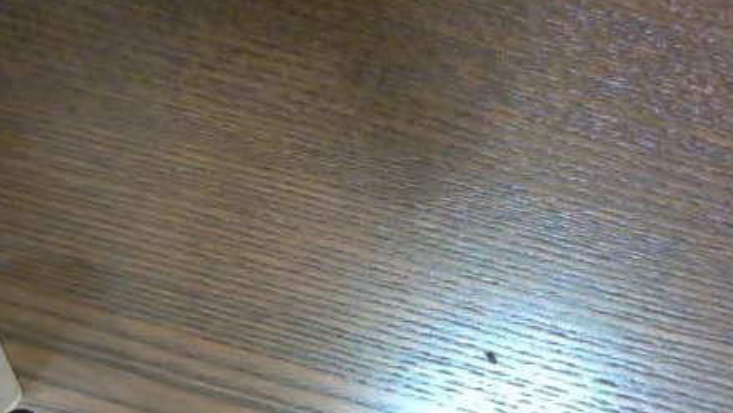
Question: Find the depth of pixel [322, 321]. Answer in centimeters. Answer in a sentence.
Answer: From where the picture was taken, pixel [322, 321] is about 13.8 centimeters away.

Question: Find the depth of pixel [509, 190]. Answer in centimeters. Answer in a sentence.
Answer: From where the picture was taken, pixel [509, 190] is about 13.1 centimeters away.

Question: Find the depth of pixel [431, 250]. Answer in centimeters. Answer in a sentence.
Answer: From where the picture was taken, pixel [431, 250] is about 13.5 centimeters away.

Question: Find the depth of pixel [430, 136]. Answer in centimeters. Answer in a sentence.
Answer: From where the picture was taken, pixel [430, 136] is about 12.7 centimeters away.

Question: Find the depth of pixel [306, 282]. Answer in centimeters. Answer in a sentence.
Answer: From where the picture was taken, pixel [306, 282] is about 13.5 centimeters away.

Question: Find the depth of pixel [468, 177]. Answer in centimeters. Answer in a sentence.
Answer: From where the picture was taken, pixel [468, 177] is about 13.0 centimeters away.

